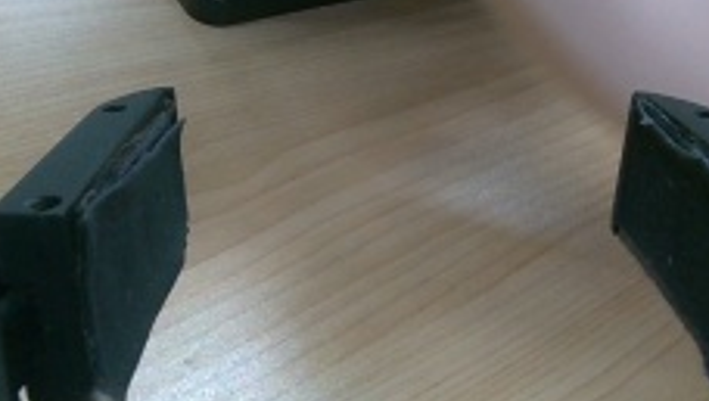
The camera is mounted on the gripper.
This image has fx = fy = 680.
Prompt: If I drew a straight line from the point at x=374, y=387 to the point at x=558, y=365, how long would it be in mm? A rough figure will do. Number only.
Response: 60

Prompt: How much farther into the scene does the point at x=253, y=69 lie than the point at x=374, y=387 in mm? A rough figure will do. Number only.
Response: 60

Prompt: In this picture, how far from the camera is the point at x=645, y=119 in mm? A rough figure will do. Number only.
Response: 101

Prompt: does the point at x=169, y=132 exceed 200 mm in distance from the camera
Response: no

Prompt: I need to know which of the point at x=440, y=135 and the point at x=558, y=365 is farther from the camera.
Response: point at x=440, y=135

Prompt: Along the viewing direction, how far away is the point at x=405, y=299 in mm? A rough figure will do. Number only.
Response: 207

